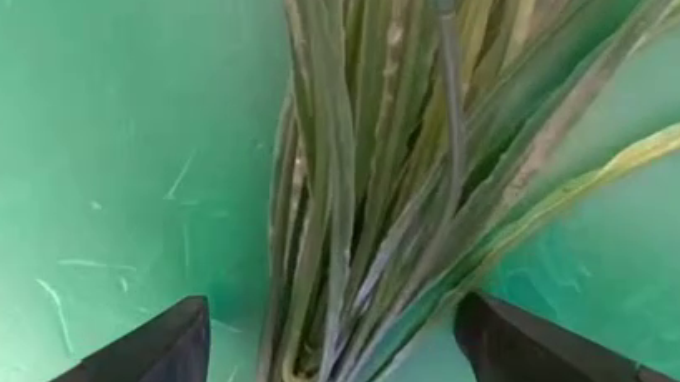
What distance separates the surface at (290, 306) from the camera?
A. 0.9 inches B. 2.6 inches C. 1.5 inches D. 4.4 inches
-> D
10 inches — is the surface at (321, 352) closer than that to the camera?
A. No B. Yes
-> B
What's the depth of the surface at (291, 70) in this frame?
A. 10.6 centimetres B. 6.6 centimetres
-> A
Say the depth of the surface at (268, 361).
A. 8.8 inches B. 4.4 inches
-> B
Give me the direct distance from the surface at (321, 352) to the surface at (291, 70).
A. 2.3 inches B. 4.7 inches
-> A
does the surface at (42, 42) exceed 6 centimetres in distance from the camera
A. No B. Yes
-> B
